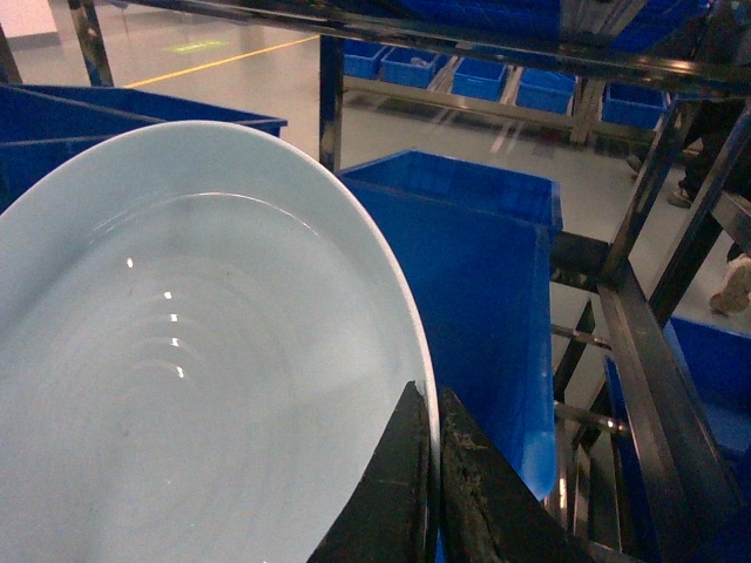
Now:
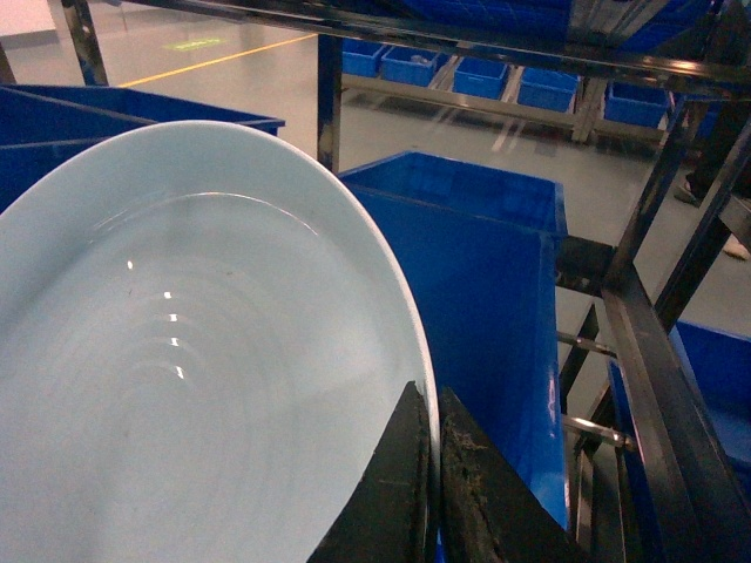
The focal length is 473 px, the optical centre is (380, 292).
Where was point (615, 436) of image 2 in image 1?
[610, 423]
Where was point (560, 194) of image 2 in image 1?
[556, 191]
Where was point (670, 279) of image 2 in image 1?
[665, 276]
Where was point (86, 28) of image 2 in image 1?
[92, 31]
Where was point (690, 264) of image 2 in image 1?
[684, 261]
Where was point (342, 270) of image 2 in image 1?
moved
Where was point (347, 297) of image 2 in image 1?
moved
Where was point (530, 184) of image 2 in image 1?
[528, 183]
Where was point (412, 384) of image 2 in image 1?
on the gripper
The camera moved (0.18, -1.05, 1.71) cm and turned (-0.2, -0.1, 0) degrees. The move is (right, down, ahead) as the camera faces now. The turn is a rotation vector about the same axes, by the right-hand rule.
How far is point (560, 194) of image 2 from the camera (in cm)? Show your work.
Same point in image 1: (556, 191)
Lens distortion: small
Without the rotation = (556, 191) rotated by (0.2, 0.1, 0) degrees = (557, 189)
Shift in y = 189 - 194 = -5 px, too small to triangulate
Depth: about 86.3 cm
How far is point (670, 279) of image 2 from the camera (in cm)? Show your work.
Same point in image 1: (665, 276)
Lens distortion: small
Without the rotation = (665, 276) rotated by (0.2, 0.1, 0) degrees = (666, 274)
Shift in y = 274 - 279 = -5 px, too small to triangulate
Depth: about 87.9 cm
